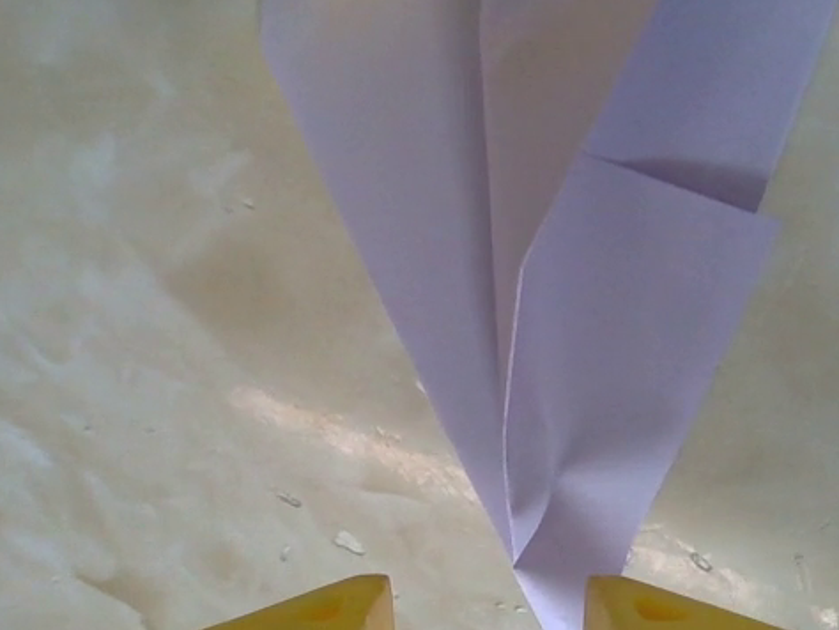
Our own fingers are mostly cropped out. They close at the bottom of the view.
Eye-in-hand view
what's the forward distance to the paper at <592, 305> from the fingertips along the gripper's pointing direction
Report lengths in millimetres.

It's 48 mm.

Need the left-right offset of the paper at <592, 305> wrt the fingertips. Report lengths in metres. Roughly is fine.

About 0.02 m to the right.

